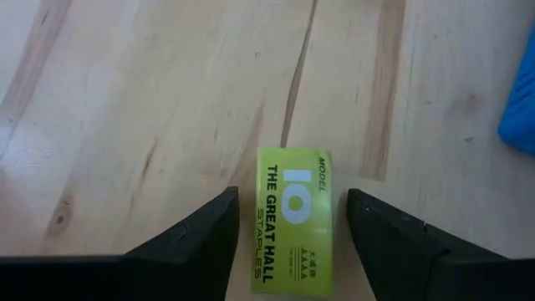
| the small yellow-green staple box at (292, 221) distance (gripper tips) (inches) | 0.6 |
